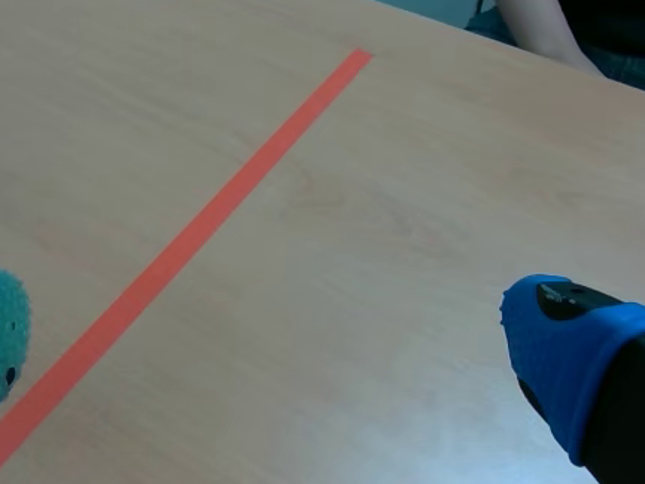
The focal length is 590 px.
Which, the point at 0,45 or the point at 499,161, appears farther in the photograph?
the point at 0,45

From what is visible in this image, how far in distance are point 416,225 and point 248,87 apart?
0.20 m

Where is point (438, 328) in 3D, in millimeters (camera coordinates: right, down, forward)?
(75, 56, 375)

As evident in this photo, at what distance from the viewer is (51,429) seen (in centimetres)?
31.4

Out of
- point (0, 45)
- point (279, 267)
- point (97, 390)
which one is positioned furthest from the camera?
point (0, 45)

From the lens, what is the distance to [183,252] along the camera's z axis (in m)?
0.40

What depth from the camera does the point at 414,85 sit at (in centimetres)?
54.2

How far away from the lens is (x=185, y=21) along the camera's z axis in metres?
0.58

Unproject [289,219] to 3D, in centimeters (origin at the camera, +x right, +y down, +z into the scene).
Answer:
(-2.4, -1.6, 42.7)

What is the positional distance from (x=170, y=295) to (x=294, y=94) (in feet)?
0.76

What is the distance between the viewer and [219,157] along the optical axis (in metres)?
0.46

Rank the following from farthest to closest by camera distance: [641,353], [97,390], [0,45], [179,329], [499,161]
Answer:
[0,45] > [499,161] > [179,329] > [97,390] > [641,353]

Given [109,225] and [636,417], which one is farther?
[109,225]

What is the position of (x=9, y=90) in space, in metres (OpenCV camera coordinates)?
(-0.267, -0.130, 0.502)

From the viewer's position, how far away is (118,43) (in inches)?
21.84

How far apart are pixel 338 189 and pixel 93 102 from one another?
22.6 cm

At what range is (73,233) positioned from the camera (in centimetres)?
40.5

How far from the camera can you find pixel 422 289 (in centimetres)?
39.4

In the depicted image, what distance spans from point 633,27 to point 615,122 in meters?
0.31

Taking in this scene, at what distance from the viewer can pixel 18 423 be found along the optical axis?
314 millimetres

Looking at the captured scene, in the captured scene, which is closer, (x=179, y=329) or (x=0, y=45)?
(x=179, y=329)

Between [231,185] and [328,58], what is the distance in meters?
0.19

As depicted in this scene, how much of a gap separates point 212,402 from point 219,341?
0.04 m
